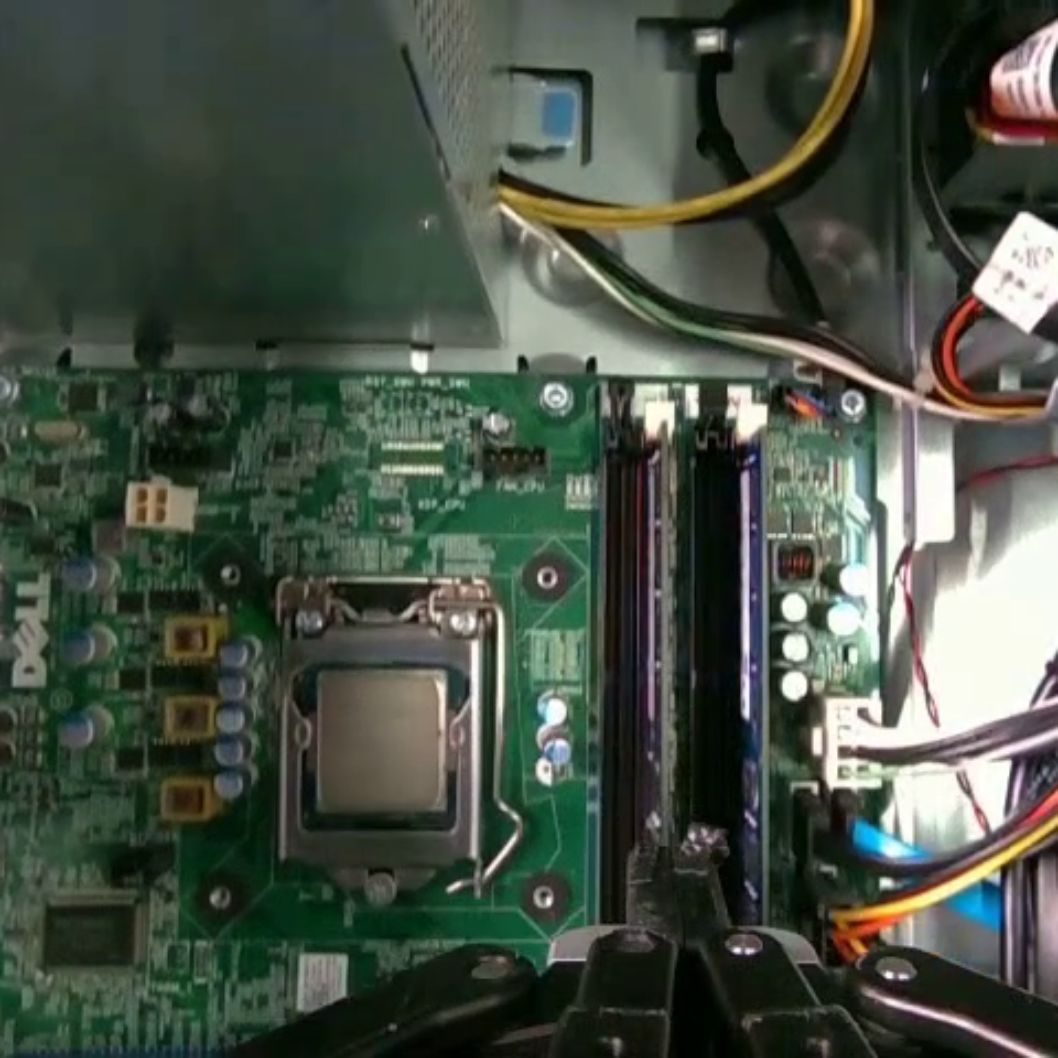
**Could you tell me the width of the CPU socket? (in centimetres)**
4.7

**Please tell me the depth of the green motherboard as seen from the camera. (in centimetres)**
20.8

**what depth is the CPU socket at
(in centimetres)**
20.1

